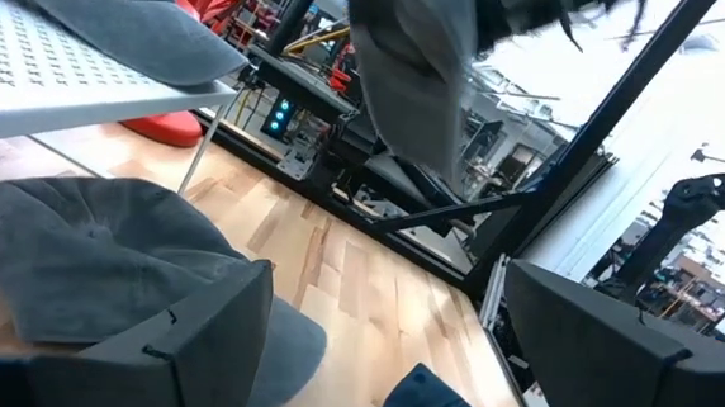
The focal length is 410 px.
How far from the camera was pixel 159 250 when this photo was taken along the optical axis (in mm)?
346

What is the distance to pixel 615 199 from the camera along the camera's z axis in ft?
11.26

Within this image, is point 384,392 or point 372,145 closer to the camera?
point 384,392

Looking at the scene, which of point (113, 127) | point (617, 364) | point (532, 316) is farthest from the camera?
point (113, 127)

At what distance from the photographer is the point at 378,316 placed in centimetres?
53.3

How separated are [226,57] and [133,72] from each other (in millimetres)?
79

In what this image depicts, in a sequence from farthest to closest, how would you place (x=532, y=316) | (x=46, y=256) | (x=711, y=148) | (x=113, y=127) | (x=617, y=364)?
(x=711, y=148) → (x=113, y=127) → (x=46, y=256) → (x=532, y=316) → (x=617, y=364)

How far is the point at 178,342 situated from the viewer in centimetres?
6.2

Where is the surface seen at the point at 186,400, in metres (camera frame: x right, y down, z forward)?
(-0.028, 0.031, 0.063)

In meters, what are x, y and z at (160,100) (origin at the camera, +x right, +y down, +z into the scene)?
(-0.135, -0.068, 0.269)

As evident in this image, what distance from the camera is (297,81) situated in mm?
1017

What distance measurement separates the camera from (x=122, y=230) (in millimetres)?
345

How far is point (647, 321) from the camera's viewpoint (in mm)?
72

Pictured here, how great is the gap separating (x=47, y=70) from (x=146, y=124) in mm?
379

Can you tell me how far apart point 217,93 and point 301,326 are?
0.711 feet

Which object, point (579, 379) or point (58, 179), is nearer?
point (579, 379)

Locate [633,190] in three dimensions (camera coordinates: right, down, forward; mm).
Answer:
(2205, -103, 3369)

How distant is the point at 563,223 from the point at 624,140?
0.85m

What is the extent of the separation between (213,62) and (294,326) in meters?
0.23

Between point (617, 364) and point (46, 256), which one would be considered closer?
point (617, 364)

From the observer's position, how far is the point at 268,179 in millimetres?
717

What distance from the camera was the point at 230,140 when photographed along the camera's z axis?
72.4 cm
